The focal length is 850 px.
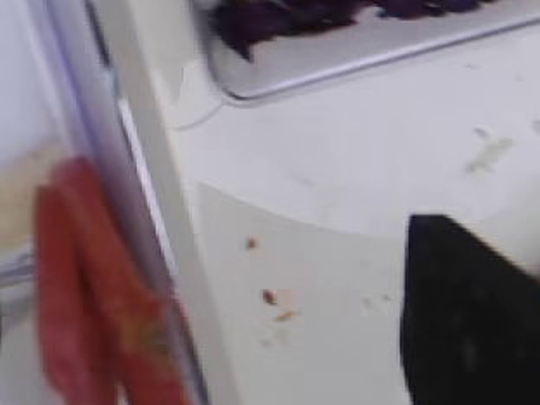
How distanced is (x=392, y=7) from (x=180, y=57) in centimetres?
6.8

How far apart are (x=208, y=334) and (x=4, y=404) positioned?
0.073 m

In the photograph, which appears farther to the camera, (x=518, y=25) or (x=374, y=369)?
(x=374, y=369)

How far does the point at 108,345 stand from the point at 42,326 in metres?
0.019

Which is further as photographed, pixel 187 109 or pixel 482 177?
pixel 482 177

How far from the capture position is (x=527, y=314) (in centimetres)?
9.3

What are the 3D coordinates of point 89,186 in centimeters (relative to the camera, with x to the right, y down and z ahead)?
(-5.0, -0.4, 23.1)

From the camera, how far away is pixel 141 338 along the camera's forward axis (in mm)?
235

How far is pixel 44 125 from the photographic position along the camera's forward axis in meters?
0.258

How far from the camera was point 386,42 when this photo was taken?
0.857 feet

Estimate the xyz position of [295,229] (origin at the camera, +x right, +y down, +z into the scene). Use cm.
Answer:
(0.8, 0.8, 28.0)

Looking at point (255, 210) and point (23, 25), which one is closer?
point (23, 25)

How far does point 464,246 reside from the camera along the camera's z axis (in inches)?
4.29

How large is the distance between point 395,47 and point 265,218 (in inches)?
2.68

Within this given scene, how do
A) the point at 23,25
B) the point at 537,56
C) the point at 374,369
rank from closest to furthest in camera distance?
the point at 23,25
the point at 537,56
the point at 374,369

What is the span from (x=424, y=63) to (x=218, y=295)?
100 mm

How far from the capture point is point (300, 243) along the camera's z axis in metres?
0.282

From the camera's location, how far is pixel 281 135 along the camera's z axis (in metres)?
0.268

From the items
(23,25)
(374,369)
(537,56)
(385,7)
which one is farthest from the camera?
(374,369)

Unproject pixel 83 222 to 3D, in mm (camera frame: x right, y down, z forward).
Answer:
(-50, 6, 227)

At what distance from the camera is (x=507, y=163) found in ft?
0.921

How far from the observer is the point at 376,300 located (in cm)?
29.2

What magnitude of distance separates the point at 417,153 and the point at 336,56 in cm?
4.2
